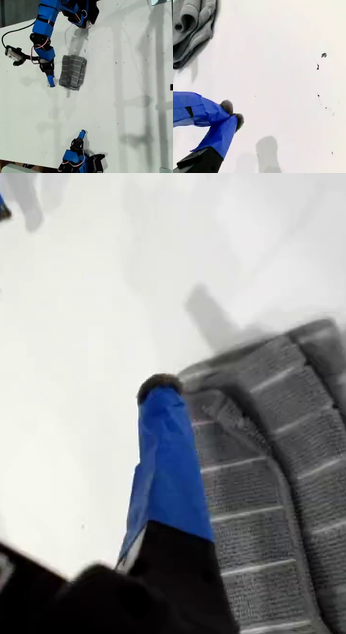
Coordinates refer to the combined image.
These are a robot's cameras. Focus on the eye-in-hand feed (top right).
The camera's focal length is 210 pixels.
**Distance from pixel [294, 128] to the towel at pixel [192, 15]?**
approximately 25.3 cm

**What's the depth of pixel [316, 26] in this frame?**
approximately 15.8 cm

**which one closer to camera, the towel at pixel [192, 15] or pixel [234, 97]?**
pixel [234, 97]

